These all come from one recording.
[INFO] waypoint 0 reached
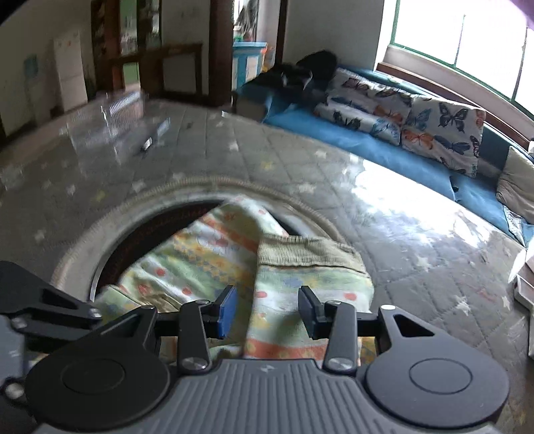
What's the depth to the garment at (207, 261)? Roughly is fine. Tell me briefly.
226 mm from the camera.

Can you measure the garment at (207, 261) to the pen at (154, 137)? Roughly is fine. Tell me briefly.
~318 mm

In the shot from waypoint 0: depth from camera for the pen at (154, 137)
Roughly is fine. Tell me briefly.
410 mm or so.

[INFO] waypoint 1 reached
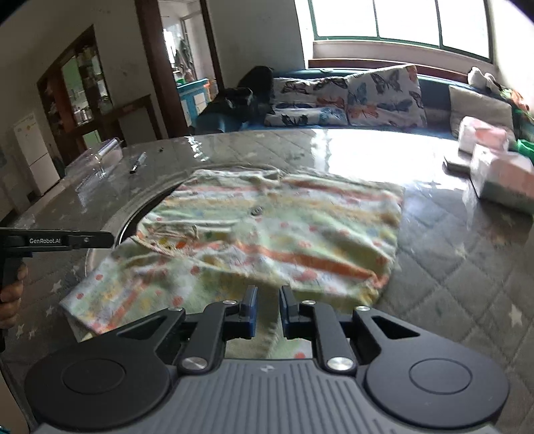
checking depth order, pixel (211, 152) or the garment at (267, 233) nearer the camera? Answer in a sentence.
The garment at (267, 233) is nearer.

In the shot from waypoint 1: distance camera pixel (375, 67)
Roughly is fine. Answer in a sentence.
Its depth is about 1702 mm.

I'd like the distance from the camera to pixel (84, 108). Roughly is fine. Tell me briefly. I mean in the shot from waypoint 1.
Close to 3414 mm.

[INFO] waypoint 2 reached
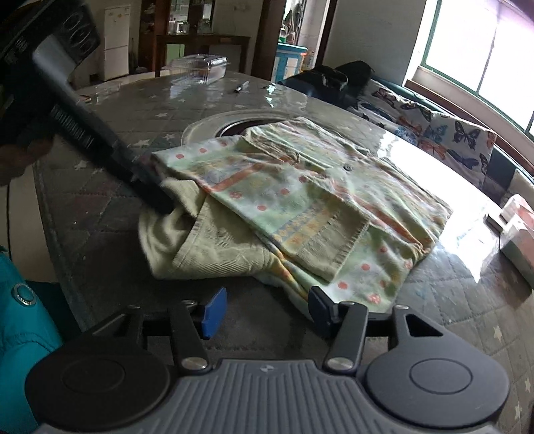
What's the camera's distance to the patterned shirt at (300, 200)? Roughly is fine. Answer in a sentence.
I'd say 248 mm.

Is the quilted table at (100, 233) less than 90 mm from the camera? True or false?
False

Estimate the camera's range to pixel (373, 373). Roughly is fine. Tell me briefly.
48 mm.

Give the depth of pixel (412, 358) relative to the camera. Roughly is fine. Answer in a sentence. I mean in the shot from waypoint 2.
It's 50 mm away.

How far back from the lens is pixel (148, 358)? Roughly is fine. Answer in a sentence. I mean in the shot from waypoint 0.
I'd estimate 54 mm.

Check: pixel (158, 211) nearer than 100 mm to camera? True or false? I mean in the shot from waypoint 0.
False

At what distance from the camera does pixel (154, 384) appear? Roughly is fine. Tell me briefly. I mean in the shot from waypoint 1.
About 43 mm.

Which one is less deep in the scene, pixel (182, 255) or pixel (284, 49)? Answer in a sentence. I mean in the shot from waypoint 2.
Pixel (182, 255) is in front.

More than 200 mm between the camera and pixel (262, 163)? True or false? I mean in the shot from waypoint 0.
True

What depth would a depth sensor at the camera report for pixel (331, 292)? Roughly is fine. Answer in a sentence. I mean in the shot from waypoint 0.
The depth is 166 mm.

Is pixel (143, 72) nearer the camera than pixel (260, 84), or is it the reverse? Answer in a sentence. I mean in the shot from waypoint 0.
Pixel (260, 84) is closer.

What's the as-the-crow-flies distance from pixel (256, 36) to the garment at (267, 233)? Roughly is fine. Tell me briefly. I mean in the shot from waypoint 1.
Roughly 2139 mm in a straight line.

